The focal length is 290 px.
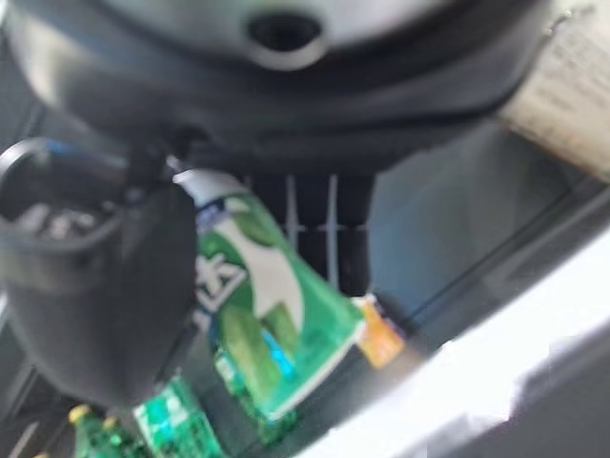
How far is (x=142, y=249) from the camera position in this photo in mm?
74

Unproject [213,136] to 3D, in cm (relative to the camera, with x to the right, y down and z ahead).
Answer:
(-2.2, -2.5, 7.0)

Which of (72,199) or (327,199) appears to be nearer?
(72,199)

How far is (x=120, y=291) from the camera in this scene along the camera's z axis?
0.244 ft

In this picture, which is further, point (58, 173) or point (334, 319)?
point (334, 319)

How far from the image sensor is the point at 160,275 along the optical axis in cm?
8.1

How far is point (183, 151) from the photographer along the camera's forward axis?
75mm

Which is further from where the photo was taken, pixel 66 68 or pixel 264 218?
pixel 264 218

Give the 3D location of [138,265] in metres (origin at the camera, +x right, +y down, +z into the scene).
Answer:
(-0.043, 0.007, 0.076)

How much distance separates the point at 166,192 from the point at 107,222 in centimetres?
1.6

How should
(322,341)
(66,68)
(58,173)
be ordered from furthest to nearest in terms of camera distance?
(322,341), (58,173), (66,68)

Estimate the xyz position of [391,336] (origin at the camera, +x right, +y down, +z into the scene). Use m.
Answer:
(0.106, 0.118, 0.346)

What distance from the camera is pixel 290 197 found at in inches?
4.66

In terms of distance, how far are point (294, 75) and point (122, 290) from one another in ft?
0.218

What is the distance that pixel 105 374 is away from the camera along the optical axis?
76 millimetres

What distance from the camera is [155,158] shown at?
2.82 inches

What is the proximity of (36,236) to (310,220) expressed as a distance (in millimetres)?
89

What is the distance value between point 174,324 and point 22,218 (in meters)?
0.047

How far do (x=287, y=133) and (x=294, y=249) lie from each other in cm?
5.9

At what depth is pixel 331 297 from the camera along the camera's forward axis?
104 millimetres

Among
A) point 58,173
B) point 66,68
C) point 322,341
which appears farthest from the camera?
point 322,341

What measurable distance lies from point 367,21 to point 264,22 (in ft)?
0.055

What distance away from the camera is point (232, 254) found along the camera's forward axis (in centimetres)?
9.2
